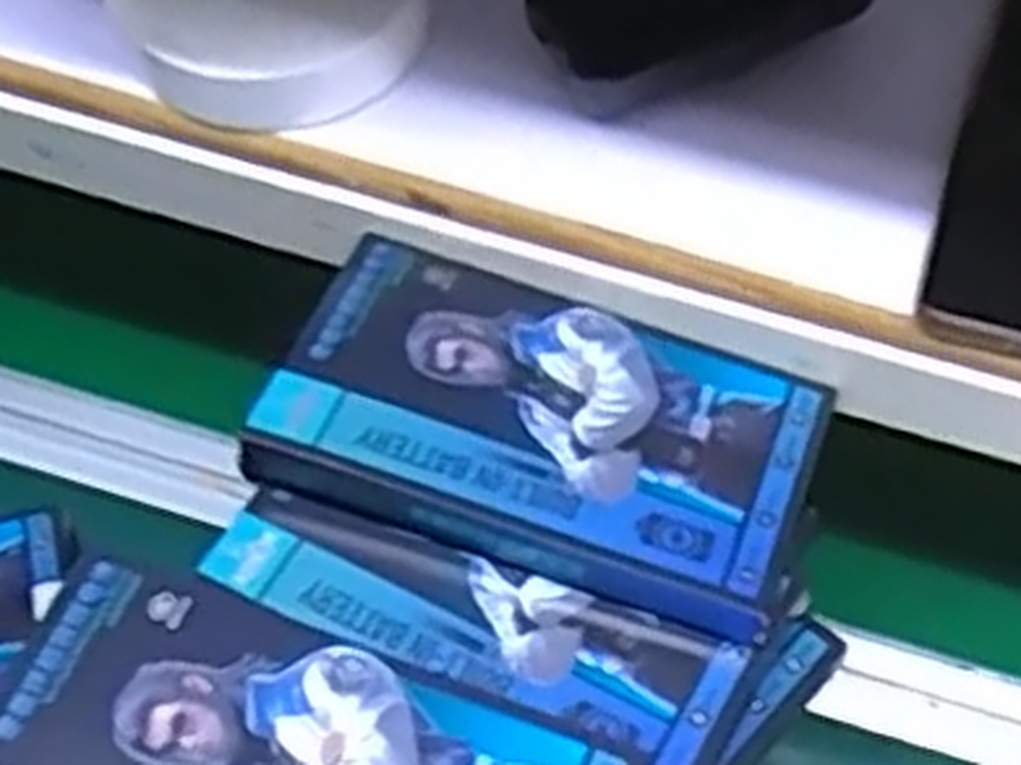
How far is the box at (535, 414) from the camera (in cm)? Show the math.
Opposite edges: (282, 354), (799, 527)
Actual size: about 17.0 cm
Size in pixels = sqrt((799 - 282)^2 + (527 - 354)^2) = 545 px
Focal length: about 1530 px
Depth = focal length * actual size / size in pixels = 1530 * 17.0 / 545 = 47.7 cm
